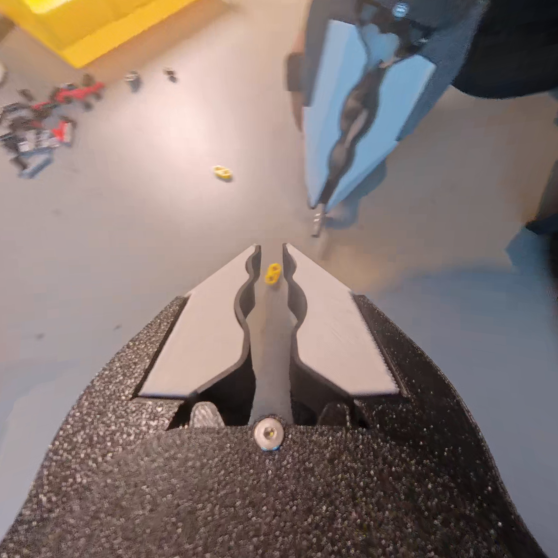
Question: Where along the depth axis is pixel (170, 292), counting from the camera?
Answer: 7.0 inches.

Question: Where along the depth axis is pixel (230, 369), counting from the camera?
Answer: 2.7 inches.

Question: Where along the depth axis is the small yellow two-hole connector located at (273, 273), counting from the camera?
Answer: 7.0 inches.

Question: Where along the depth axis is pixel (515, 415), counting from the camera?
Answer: 6.0 inches.

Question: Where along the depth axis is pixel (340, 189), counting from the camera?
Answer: 6.9 inches.

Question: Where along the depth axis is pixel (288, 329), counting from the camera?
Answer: 6.7 inches.

